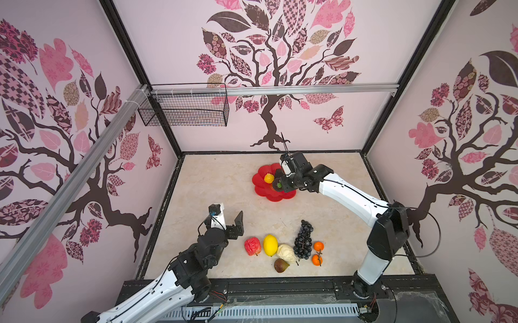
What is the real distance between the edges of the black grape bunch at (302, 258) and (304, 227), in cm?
12.6
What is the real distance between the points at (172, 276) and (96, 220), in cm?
36.9
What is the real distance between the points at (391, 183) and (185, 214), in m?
1.086
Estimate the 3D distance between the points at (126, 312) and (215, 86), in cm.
89.6
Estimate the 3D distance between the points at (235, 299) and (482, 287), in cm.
81.4
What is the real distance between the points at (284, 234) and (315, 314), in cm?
31.3
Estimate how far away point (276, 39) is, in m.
0.796
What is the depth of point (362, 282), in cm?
65.5
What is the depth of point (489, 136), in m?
0.589
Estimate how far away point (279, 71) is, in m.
0.903
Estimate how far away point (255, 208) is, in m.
0.987
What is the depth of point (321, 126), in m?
1.166
